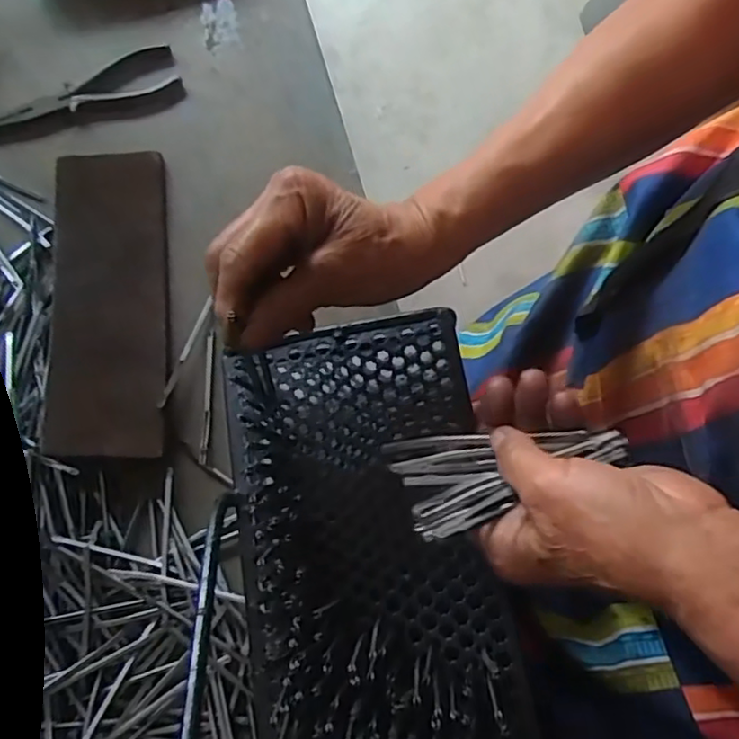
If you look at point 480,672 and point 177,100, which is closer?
point 480,672

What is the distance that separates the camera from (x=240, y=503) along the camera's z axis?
367mm

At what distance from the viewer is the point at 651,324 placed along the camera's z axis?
13.24 inches

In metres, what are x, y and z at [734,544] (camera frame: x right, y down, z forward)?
(0.138, 0.066, 0.239)

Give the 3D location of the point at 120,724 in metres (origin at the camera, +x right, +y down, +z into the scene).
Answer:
(-0.163, 0.232, 0.411)

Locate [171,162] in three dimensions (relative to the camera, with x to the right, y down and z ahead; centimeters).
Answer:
(-16.5, -17.2, 52.2)

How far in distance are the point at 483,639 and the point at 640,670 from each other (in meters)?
0.12

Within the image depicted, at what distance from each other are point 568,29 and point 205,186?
2.869 ft

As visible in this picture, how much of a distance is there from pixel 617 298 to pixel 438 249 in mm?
139

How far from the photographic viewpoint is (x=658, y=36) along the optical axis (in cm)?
30.2

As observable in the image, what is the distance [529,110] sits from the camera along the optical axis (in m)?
0.32

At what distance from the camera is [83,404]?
0.45 m

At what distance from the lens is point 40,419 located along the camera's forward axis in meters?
0.46

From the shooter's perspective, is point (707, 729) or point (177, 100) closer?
point (707, 729)

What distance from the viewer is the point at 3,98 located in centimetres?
55.3

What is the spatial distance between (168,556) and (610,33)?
0.42m

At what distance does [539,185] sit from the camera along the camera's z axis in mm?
334

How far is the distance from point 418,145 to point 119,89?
649mm

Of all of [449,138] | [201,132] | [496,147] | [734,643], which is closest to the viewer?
[734,643]

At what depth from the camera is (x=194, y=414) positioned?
465 mm

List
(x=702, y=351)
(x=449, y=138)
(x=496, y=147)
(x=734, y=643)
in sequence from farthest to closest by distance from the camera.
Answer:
(x=449, y=138) → (x=496, y=147) → (x=702, y=351) → (x=734, y=643)

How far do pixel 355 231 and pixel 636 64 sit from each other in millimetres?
160

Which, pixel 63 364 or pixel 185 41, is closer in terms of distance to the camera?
pixel 63 364
